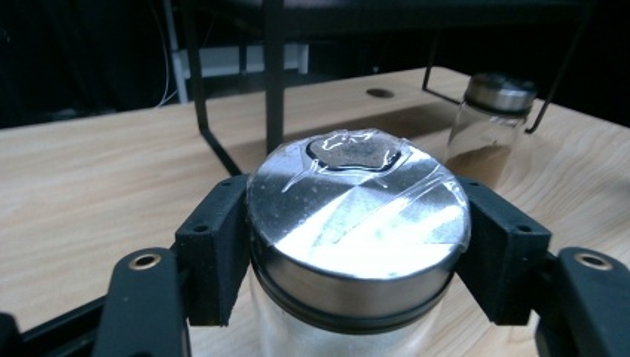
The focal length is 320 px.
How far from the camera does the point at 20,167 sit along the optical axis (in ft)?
0.802

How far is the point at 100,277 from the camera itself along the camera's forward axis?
169 millimetres

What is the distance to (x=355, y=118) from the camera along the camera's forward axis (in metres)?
0.353

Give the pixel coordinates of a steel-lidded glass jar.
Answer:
(357, 223)

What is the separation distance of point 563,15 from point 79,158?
422mm

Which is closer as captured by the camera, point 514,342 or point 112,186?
point 514,342

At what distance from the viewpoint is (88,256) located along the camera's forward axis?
0.180m

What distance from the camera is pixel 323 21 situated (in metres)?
0.140

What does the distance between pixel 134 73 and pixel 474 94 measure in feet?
6.984

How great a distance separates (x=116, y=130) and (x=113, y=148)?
0.117 ft

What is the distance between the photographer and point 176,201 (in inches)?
8.77

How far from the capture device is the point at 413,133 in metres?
0.331

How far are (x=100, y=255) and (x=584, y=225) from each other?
316 millimetres

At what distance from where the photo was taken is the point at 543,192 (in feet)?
0.847

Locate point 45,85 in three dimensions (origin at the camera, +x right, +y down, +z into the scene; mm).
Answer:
(-1435, -499, 1705)

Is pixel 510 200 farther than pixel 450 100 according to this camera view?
No

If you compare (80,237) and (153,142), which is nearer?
(80,237)

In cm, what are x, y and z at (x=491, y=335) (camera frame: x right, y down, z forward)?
(8.5, 7.6, 15.5)
